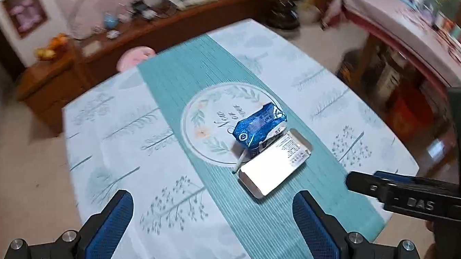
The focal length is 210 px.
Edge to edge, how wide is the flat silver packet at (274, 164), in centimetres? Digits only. 7.5
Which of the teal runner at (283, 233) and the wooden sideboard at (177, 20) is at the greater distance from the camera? wooden sideboard
